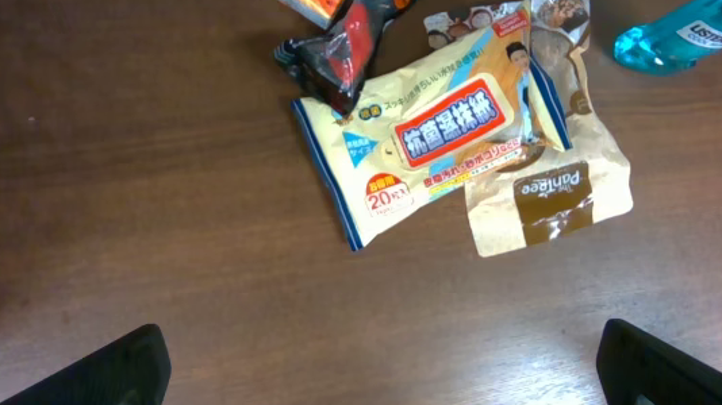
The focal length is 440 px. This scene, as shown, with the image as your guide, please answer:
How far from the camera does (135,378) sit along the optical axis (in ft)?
0.284

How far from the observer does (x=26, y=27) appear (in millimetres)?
355

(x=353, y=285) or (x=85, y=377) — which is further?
(x=353, y=285)

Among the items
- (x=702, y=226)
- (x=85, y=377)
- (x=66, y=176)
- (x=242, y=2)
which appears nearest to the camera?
(x=85, y=377)

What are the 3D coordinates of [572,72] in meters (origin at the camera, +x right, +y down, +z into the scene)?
(0.196, -0.121, 0.392)

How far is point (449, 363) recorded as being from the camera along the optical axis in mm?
393

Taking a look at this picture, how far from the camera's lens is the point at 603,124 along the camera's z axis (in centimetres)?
38.7

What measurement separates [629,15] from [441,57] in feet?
0.796

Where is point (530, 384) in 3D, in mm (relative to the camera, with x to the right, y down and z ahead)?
(158, 170, 403)

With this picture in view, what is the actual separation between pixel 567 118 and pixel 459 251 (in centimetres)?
15.7

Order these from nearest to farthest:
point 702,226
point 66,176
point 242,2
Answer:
point 66,176 < point 242,2 < point 702,226

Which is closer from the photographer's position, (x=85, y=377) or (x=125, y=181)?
(x=85, y=377)

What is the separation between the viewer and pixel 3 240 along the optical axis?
13.60 inches

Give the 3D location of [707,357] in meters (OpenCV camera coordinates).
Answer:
(0.360, 0.161, 0.435)

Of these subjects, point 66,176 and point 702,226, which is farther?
point 702,226

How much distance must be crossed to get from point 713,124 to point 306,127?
43.5 cm

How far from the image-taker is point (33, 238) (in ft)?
1.144

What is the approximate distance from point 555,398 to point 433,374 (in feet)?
0.407

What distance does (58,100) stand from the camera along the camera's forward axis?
14.01 inches

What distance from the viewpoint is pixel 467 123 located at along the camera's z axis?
0.344 metres

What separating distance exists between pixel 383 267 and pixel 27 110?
0.310 metres

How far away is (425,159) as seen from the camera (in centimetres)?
35.2

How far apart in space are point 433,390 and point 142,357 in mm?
347
